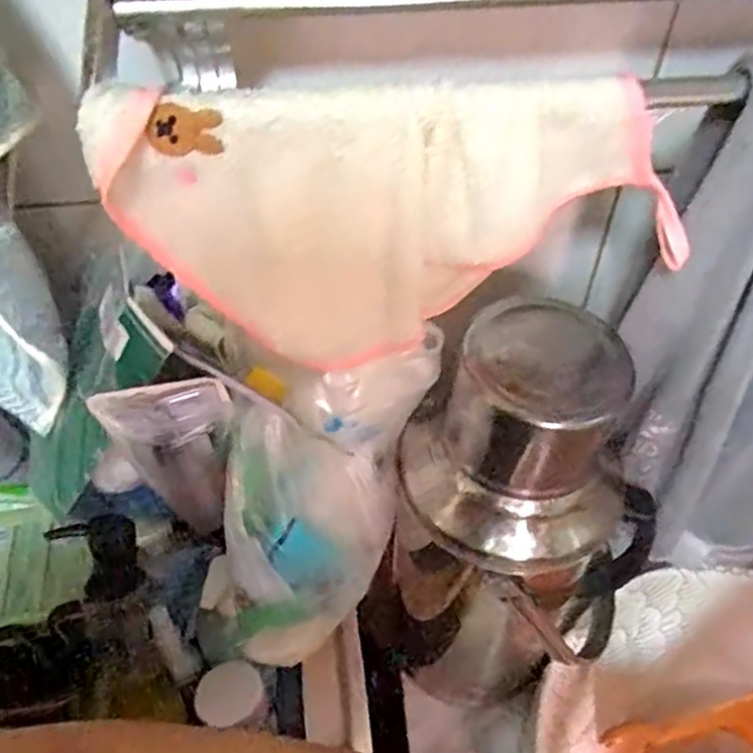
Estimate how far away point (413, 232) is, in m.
0.320
